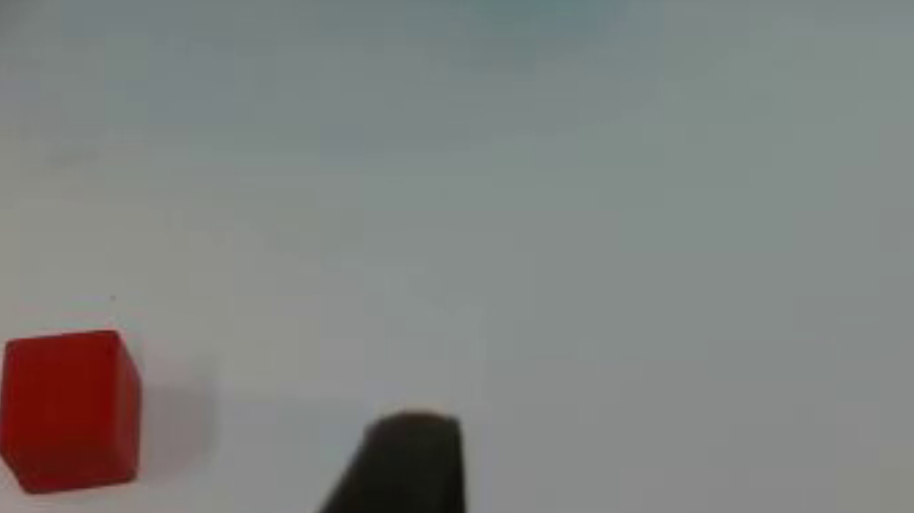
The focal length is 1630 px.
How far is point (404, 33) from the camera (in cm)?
51.8
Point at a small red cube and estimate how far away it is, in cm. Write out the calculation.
Location: (71, 385)
Edges: (67, 334), (67, 487)
Span in pixels = 487 - 334 = 153 px
Physical span ≈ 3.8 cm
Distance = focal length × physical span / span in pixels = 1630 × 3.8 / 153 = 40.5 cm
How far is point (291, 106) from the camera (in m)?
0.50
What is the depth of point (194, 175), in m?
0.48
